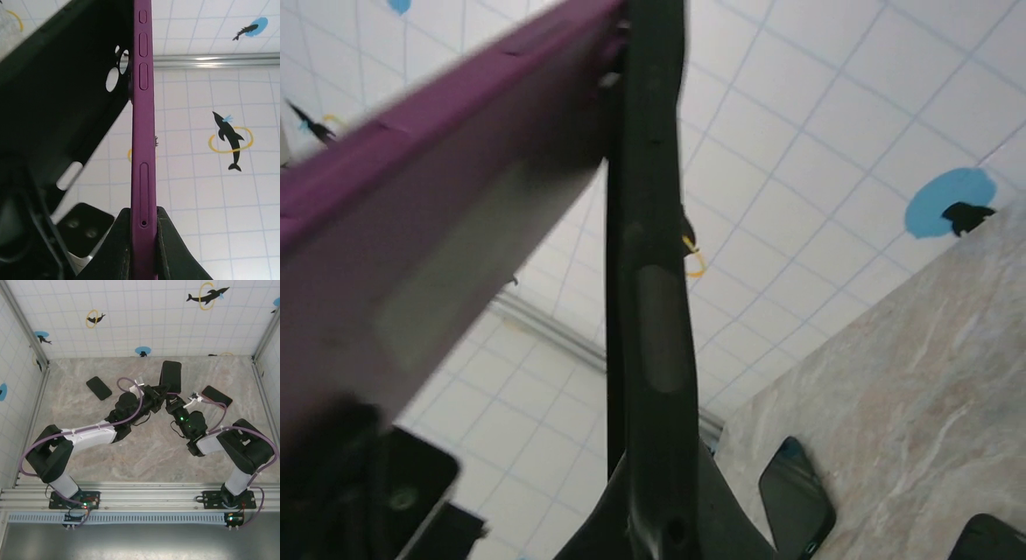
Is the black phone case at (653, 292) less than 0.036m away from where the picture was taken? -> no
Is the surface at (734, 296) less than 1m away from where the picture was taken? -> yes
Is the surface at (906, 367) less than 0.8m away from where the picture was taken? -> yes
